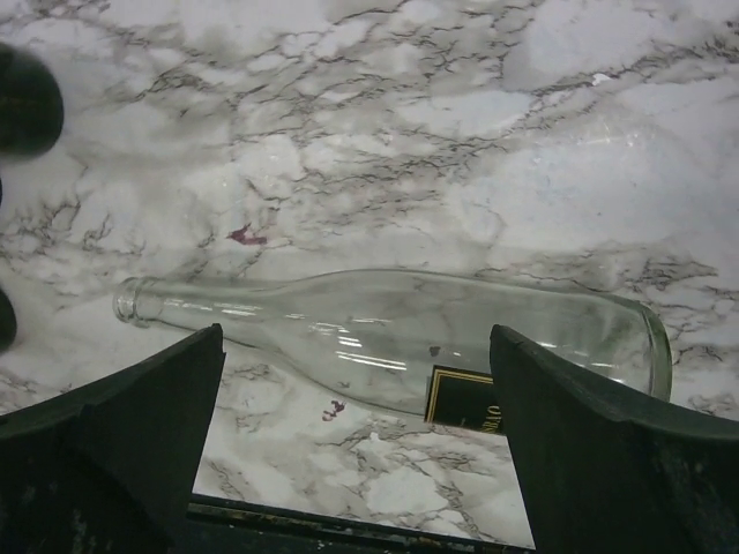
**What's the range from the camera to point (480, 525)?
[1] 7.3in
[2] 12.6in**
2

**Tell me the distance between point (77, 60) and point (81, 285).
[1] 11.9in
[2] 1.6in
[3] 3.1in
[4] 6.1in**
4

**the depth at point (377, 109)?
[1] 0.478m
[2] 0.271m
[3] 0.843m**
2

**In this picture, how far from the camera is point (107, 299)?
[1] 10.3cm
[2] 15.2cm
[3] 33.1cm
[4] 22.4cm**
3

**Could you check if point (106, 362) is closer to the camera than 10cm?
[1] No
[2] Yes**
1

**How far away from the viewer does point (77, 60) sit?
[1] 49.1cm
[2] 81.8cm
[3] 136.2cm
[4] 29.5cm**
4

